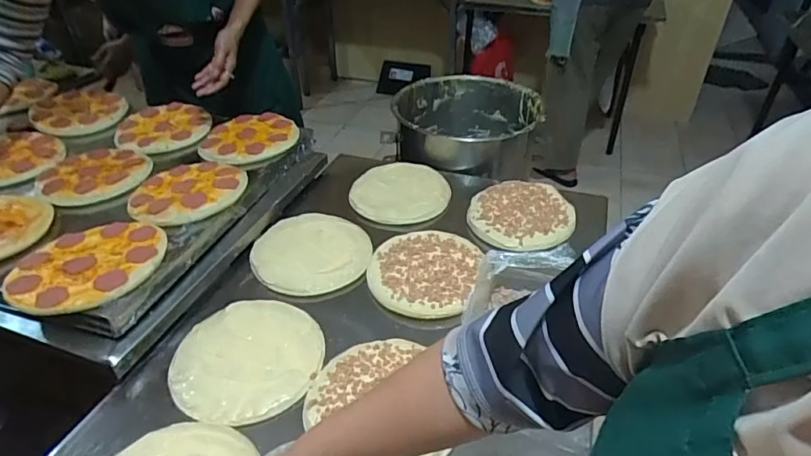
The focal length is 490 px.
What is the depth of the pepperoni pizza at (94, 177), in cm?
92.6
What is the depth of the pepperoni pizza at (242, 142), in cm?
102.0
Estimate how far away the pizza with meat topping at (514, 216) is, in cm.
93.4
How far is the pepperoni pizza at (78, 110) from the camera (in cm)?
111.5
